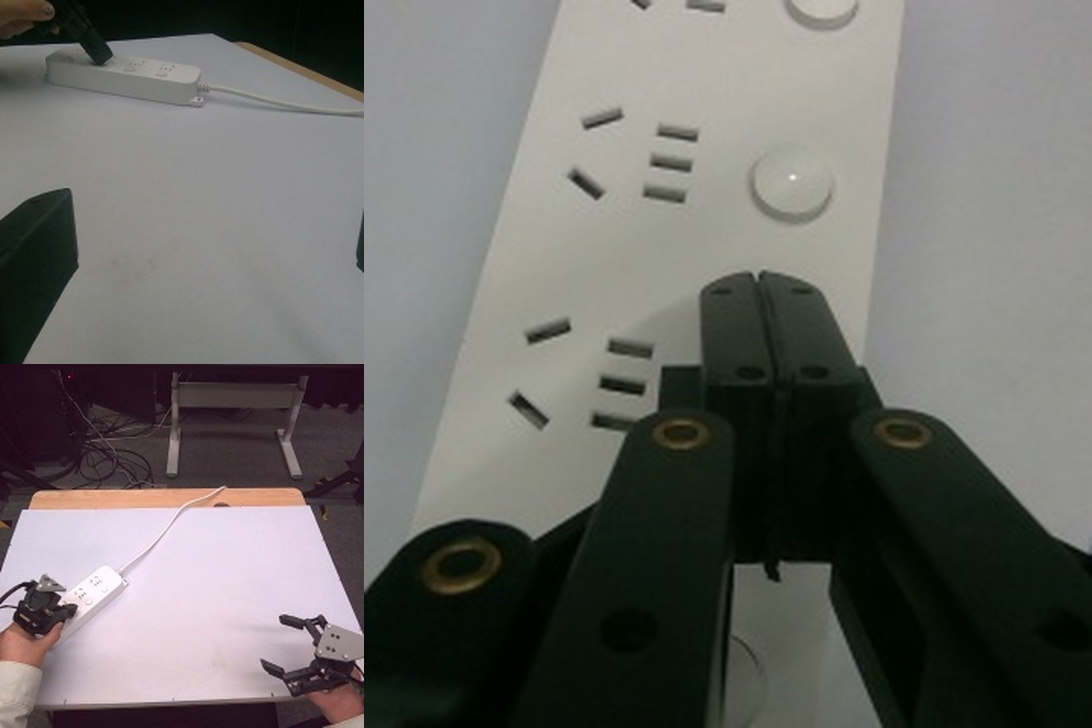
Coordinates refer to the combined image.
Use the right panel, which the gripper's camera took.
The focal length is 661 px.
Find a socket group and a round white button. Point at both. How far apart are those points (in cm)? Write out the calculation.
Socket group: pixel (590, 371), depth ~ 11.5 cm
Round white button: pixel (790, 180), depth ~ 12.4 cm
Gap across the image ~ 5.1 cm
Depth gap = 12.4 - 11.5 = 0.9 cm
Distance = sqrt(gap across the image**2 + depth gap**2) = sqrt(5.1**2 + 0.9**2) = 5.2 cm
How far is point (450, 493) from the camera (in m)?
0.110
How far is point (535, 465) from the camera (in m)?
0.111
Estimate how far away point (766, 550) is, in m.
0.088
